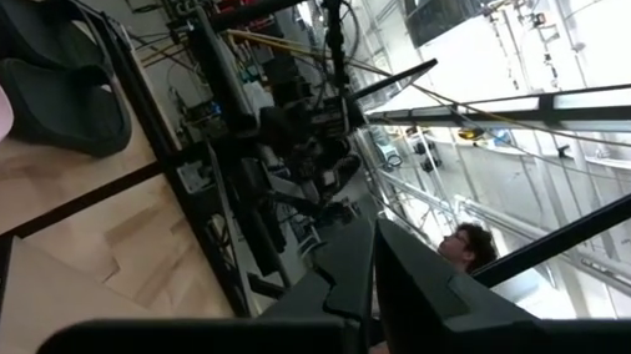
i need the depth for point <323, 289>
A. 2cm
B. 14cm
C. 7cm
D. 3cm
C
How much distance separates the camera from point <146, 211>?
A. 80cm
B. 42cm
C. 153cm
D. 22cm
A
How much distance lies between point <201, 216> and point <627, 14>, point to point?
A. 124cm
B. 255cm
B
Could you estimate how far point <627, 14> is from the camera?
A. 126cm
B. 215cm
B
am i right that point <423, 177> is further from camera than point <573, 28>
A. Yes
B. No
A
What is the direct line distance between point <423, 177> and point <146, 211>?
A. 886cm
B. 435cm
B
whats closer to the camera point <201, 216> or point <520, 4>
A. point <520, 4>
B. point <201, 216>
B
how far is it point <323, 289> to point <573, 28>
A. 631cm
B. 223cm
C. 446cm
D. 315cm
D
